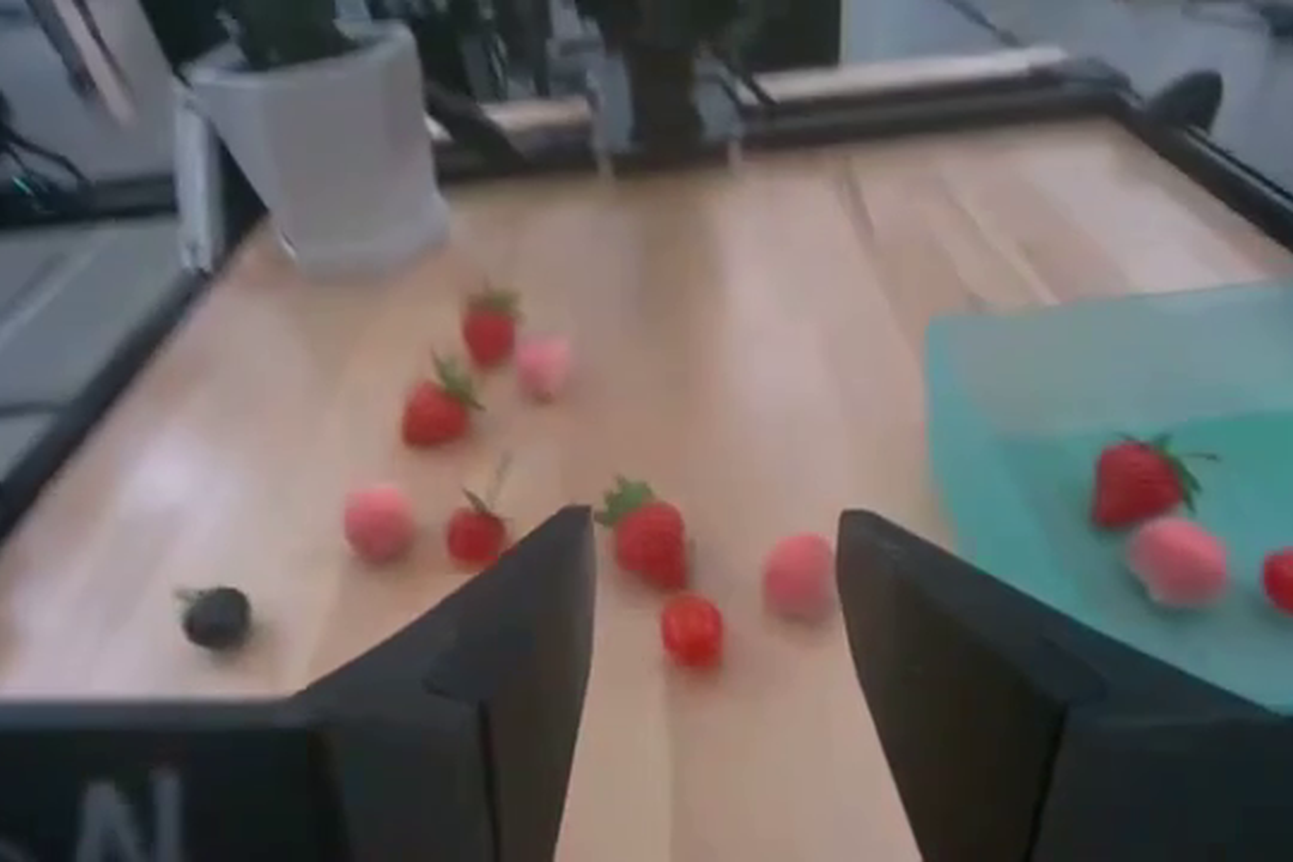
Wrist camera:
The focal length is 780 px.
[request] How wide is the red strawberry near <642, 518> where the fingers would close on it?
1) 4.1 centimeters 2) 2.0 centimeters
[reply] 1)
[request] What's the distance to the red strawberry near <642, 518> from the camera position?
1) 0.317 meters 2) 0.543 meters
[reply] 1)
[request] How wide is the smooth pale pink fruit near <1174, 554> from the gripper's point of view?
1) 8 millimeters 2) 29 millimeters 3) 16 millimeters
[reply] 2)
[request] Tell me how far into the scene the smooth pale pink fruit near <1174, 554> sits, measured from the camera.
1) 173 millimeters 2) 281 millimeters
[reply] 2)
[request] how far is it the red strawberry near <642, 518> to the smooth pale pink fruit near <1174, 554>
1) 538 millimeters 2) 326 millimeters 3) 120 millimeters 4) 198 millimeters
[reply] 4)
